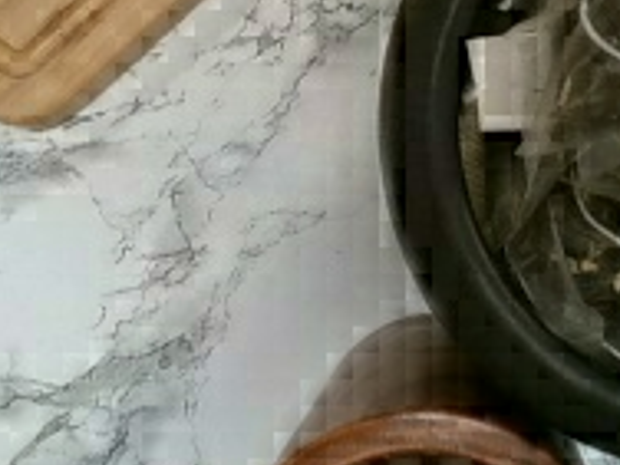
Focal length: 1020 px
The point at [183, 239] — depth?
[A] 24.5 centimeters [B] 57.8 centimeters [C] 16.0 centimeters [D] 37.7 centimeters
D
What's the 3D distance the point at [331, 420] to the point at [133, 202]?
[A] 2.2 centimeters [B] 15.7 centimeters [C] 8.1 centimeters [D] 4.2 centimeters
B
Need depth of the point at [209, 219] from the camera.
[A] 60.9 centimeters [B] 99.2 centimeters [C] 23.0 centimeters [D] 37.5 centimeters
D
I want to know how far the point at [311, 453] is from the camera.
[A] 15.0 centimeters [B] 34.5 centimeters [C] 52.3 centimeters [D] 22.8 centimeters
D
